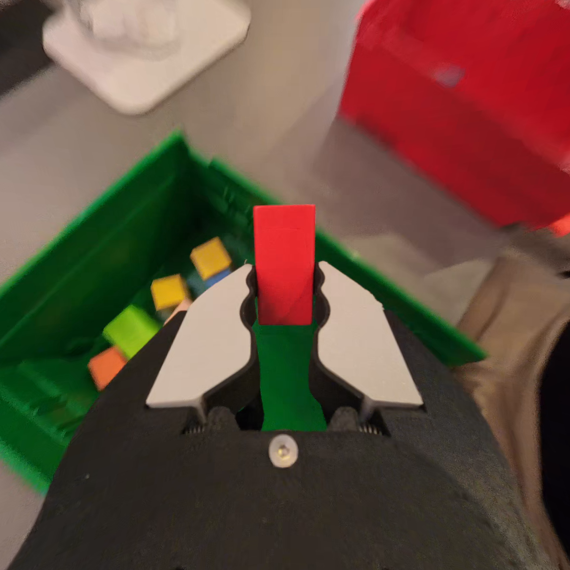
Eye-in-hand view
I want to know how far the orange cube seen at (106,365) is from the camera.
Roughly 8.1 inches from the viewpoint.

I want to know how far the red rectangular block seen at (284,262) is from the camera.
Roughly 4.7 inches from the viewpoint.

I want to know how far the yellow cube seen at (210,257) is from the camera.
Roughly 9.1 inches from the viewpoint.

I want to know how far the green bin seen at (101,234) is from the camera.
Roughly 6.9 inches from the viewpoint.

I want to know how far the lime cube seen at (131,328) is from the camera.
Roughly 8.3 inches from the viewpoint.

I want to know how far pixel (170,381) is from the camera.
Roughly 2.6 inches from the viewpoint.

